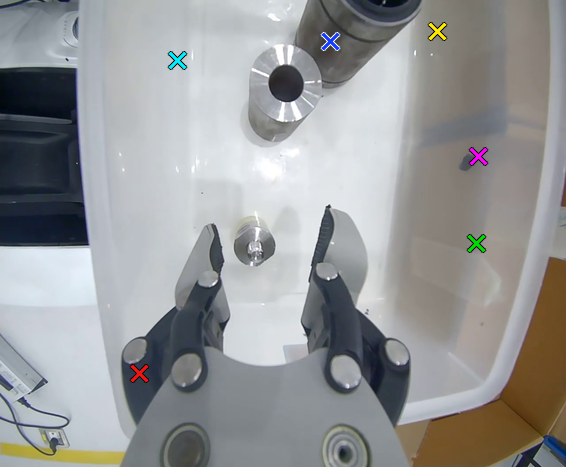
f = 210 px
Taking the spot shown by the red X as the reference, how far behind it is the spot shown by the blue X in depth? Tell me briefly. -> Close to 1.8 in.
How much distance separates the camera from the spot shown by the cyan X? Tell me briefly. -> Roughly 5.4 in from the viewpoint.
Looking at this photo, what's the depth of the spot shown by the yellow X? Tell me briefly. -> Around 5.2 in.
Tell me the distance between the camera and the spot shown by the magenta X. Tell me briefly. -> Close to 4.5 in.
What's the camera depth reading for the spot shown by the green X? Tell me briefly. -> It's roughly 4.6 in from the lens.
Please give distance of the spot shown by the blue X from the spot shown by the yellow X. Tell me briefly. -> The distance is about 3.9 in.
